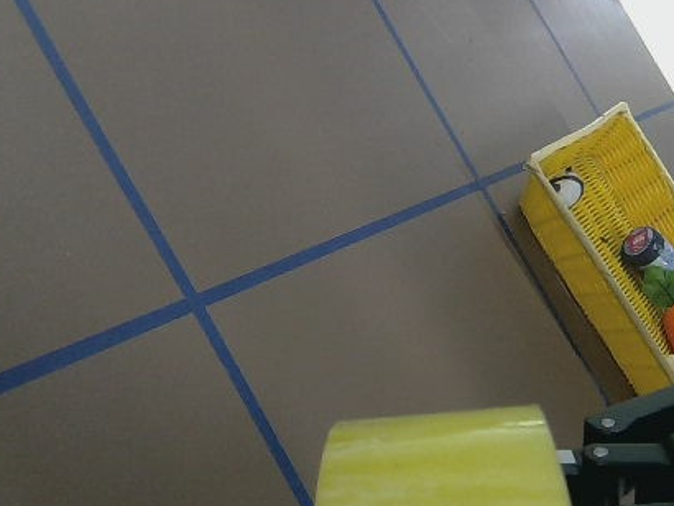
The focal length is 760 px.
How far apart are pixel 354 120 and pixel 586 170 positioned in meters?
0.388

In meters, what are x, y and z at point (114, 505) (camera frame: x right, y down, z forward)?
(-0.113, 0.129, 0.390)

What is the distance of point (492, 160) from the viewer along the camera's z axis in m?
0.811

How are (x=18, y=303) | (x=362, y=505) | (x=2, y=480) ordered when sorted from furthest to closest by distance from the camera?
(x=18, y=303), (x=2, y=480), (x=362, y=505)

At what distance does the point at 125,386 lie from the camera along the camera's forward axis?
0.423 metres

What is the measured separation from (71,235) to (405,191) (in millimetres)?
320

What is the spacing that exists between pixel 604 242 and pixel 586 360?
18.5cm

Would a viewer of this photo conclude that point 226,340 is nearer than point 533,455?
No

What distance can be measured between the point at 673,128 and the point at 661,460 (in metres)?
1.154

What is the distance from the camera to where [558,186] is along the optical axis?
2.661 ft

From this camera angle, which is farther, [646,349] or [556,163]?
[556,163]

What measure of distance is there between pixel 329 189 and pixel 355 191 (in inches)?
1.19

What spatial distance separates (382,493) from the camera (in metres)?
0.199

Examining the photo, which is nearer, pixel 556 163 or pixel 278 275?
pixel 278 275

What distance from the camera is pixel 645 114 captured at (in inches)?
47.05

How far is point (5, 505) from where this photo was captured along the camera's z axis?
0.357 m

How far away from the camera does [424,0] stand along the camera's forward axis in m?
0.863

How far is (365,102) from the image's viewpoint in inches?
27.43

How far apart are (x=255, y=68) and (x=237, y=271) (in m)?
0.191

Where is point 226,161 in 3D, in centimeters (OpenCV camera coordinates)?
(-7.8, -6.5, 54.9)

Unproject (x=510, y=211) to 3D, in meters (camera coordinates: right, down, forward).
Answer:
(0.180, -0.044, 0.788)

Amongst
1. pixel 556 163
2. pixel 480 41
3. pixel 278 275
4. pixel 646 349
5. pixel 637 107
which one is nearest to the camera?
pixel 278 275

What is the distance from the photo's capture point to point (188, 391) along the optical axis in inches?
17.60
